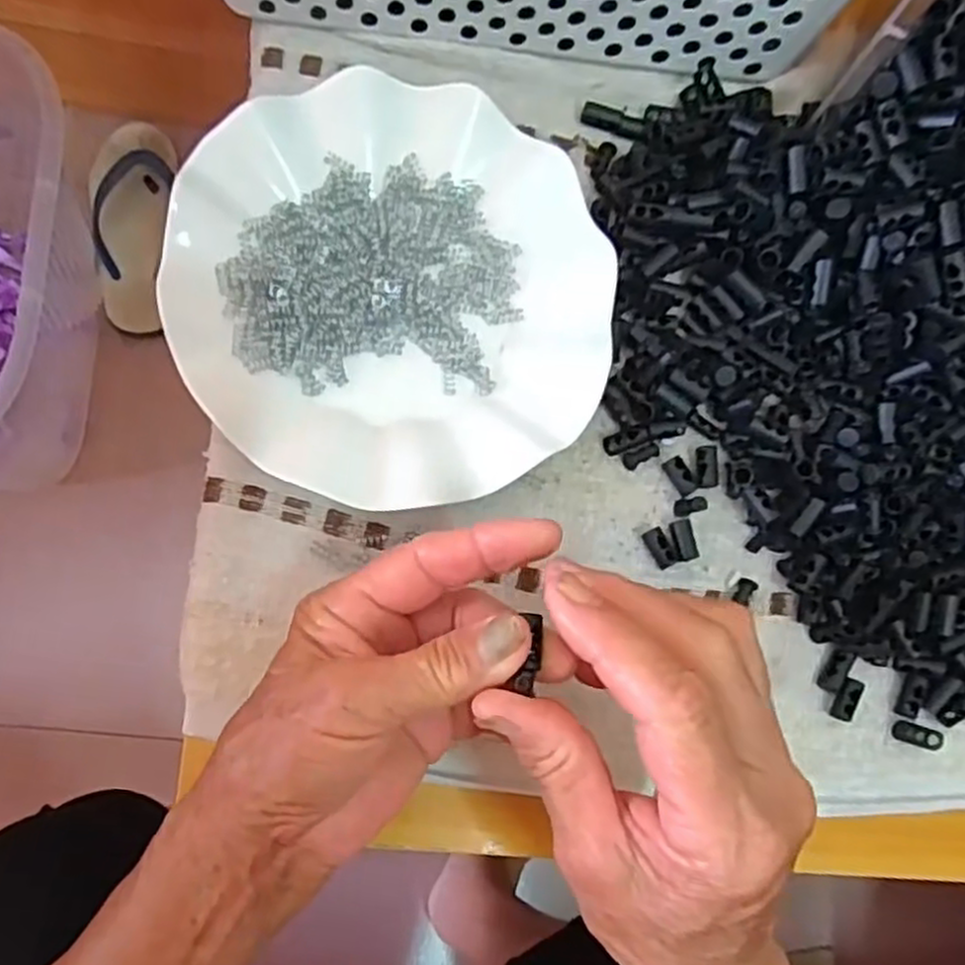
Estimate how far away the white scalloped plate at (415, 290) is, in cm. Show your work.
Edge pixels: (155, 290), (615, 290)
Real size ≈ 19.5 cm
Size in the image = 615 - 155 = 460 px
Focal length ≈ 750 px
Distance = focal length · real size / size in the image = 750 · 19.5 / 460 = 31.8 cm
